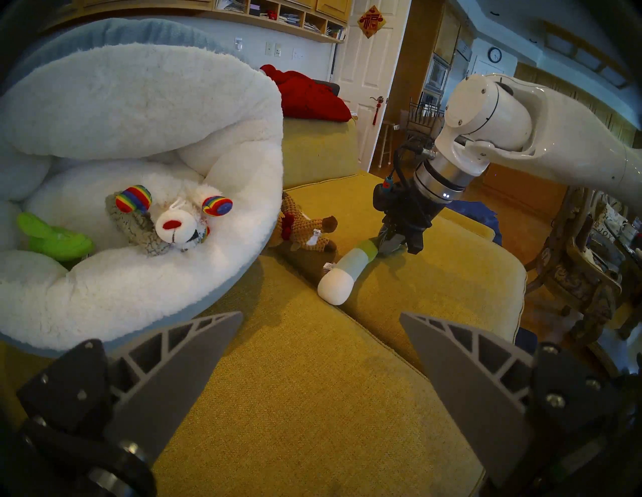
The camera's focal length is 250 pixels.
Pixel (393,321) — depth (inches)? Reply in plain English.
The depth of pixel (393,321) is 16.1 inches.
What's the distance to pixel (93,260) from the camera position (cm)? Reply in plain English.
In camera coordinates, pixel (93,260) has a depth of 22.0 centimeters.
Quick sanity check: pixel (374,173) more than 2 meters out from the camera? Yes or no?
yes
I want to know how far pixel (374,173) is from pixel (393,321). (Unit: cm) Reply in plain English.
distance from pixel (374,173) to pixel (393,321) is roughly 307.7 centimeters
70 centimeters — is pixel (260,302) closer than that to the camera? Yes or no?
yes
